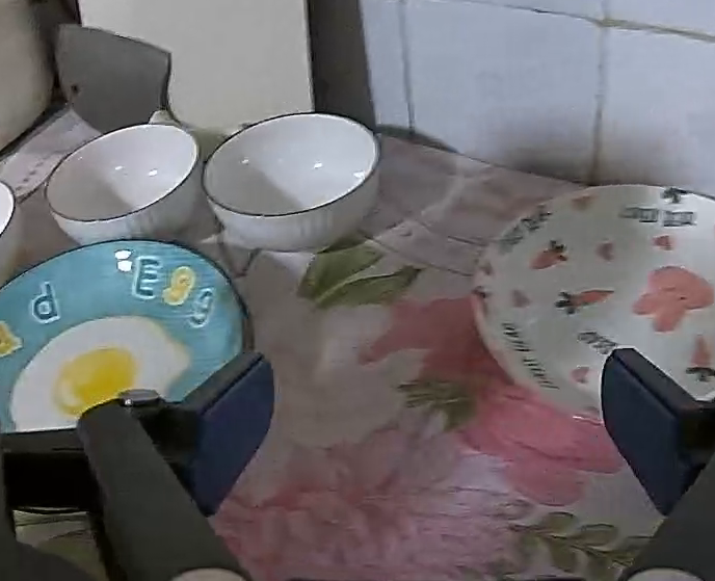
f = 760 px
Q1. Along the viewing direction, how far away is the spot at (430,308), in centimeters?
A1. It's roughly 47.6cm from the lens.

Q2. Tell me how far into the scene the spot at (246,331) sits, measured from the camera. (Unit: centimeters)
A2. The camera is 43.1cm from the spot at (246,331).

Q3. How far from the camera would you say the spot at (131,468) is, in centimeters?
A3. The spot at (131,468) sits about 8.3cm away.

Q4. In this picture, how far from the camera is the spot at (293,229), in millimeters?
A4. I'd estimate 474mm.

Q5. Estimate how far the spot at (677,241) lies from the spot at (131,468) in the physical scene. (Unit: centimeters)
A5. Just about 45.1cm.

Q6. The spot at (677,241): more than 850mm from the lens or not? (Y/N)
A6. N

